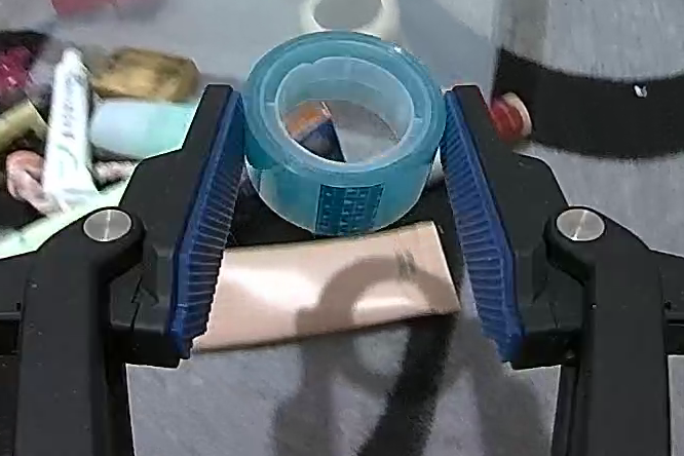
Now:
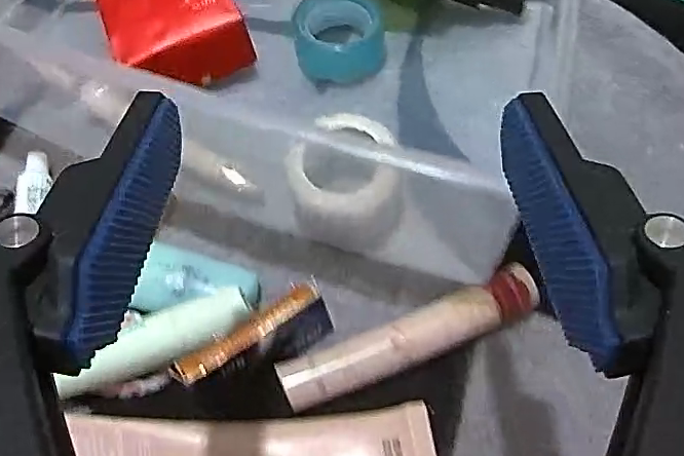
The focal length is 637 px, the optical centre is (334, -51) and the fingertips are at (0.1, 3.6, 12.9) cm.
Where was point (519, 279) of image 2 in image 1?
[512, 106]
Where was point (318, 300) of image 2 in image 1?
[328, 121]
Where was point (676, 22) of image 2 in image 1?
out of view
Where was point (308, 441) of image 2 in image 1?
[326, 262]
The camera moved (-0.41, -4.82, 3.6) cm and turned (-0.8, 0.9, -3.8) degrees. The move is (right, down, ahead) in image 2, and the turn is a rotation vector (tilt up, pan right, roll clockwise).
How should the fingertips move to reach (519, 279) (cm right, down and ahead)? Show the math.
Same point in image 1: (512, 106)
Lens distortion: too large to triangulate
Estimated depth ≈ 17.2 cm
Right of the camera ≈ 5.7 cm
Down from the camera ≈ 10.2 cm
From the fingertips = (right, down, depth) - fingertips = (5.7, 10.2, 17.2) - (0.1, 3.6, 12.9) = (5.6, 6.6, 4.3) cm
Between the fingers? no
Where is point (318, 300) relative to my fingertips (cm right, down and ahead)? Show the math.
Same point in image 1: (328, 121)
Lens distortion: too large to triangulate
Estimated depth ≈ 16.3 cm
Right of the camera ≈ -0.4 cm
Down from the camera ≈ 10.1 cm
From the fingertips = (right, down, depth) - fingertips = (-0.4, 10.1, 16.3) - (0.1, 3.6, 12.9) = (-0.5, 6.5, 3.4) cm
Between the fingers? no
